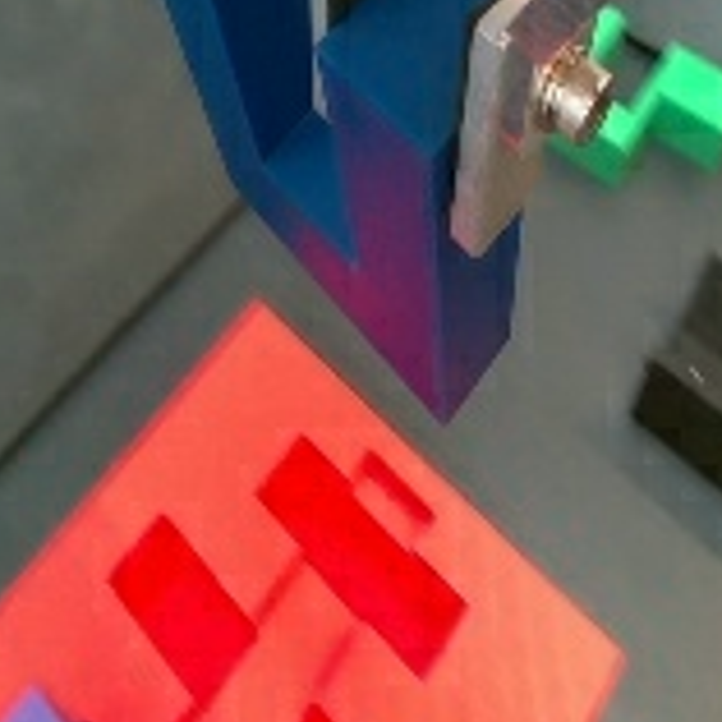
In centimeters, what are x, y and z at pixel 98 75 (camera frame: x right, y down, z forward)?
(-16.6, -13.6, 44.8)

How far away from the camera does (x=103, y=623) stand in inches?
13.27

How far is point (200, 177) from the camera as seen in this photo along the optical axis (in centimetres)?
48.7

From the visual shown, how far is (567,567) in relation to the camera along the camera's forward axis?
393mm

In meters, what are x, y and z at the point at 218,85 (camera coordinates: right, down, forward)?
(-0.040, -0.059, 0.201)

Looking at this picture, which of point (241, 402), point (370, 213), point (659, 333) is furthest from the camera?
point (659, 333)

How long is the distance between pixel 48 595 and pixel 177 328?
162 millimetres

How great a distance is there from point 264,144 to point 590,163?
35.9 centimetres

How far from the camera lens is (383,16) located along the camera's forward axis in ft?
0.45

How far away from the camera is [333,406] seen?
37.8cm

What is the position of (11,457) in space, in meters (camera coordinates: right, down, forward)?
(-0.208, 0.043, 0.435)

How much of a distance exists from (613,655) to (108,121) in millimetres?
368

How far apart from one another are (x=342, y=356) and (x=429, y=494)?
120 mm

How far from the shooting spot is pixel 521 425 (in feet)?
1.41

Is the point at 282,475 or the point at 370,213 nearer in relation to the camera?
the point at 370,213

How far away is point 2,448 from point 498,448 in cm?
29.2

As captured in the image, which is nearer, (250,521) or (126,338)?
(250,521)

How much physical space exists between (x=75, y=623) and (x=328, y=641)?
0.380 ft

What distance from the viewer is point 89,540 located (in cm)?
35.3

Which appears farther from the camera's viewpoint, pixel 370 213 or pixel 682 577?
pixel 682 577

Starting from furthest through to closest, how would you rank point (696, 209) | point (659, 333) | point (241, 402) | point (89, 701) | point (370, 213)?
1. point (696, 209)
2. point (659, 333)
3. point (241, 402)
4. point (89, 701)
5. point (370, 213)

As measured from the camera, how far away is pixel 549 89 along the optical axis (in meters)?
0.11

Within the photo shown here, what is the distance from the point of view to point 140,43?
0.46m
